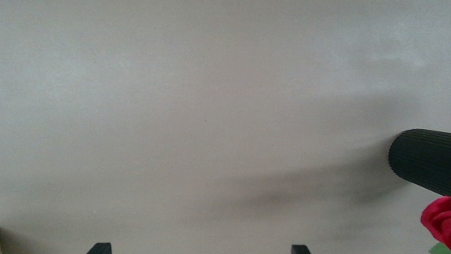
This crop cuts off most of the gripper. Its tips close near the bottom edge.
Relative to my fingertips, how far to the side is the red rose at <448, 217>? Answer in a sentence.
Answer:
The left/right displacement of the red rose at <448, 217> relative to the tool tip is 18.0 cm to the right.
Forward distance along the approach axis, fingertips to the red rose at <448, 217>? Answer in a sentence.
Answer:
Counting only the direction the gripper points, the red rose at <448, 217> is ahead of the jaw tips by 6.1 cm.
